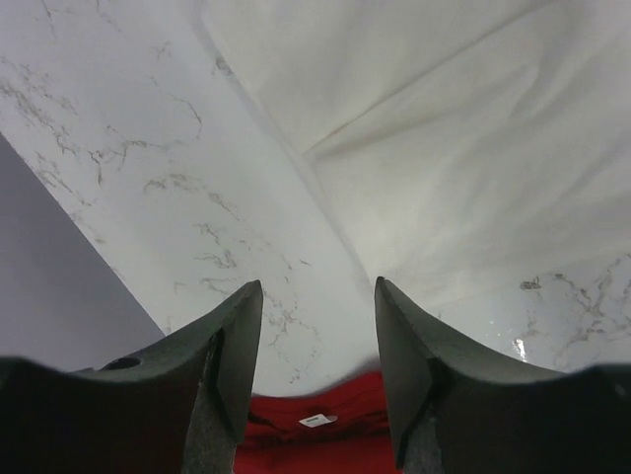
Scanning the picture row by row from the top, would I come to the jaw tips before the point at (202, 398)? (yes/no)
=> yes
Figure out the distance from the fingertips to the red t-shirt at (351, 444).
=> ~221 millimeters
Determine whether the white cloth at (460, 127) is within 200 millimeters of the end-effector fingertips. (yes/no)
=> yes
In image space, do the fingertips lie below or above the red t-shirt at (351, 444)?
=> above
